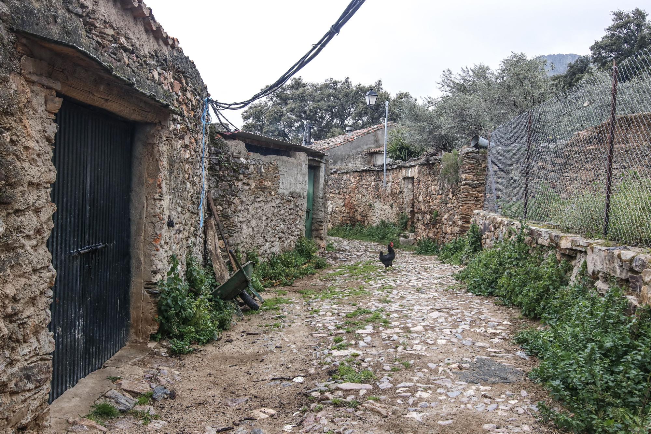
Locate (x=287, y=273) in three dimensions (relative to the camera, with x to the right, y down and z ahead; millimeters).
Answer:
(-742, 1115, 8180)

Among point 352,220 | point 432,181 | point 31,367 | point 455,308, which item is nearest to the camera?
point 31,367

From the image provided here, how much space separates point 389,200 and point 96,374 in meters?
13.3

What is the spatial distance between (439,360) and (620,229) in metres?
2.34

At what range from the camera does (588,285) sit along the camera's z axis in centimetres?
424

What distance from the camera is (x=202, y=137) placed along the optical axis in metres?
5.82

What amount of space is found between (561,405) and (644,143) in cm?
343

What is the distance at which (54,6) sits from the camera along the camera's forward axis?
8.43ft

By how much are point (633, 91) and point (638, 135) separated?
3.17ft

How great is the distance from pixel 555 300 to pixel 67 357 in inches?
184

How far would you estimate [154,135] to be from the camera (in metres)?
4.05

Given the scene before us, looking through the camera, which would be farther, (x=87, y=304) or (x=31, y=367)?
(x=87, y=304)

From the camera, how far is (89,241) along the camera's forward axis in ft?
11.0

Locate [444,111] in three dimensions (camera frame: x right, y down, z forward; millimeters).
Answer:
(4008, -3542, 14078)

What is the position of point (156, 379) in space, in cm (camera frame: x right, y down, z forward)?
(-140, 135, 347)

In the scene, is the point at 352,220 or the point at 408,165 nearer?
the point at 408,165

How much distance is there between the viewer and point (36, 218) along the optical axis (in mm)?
2377

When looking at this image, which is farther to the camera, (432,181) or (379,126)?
(379,126)

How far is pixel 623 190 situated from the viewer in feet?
14.4

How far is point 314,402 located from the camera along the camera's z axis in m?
3.22

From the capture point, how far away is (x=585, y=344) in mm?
3213

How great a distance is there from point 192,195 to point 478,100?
33.9 feet

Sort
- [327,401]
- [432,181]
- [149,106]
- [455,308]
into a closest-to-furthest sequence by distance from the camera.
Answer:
1. [327,401]
2. [149,106]
3. [455,308]
4. [432,181]
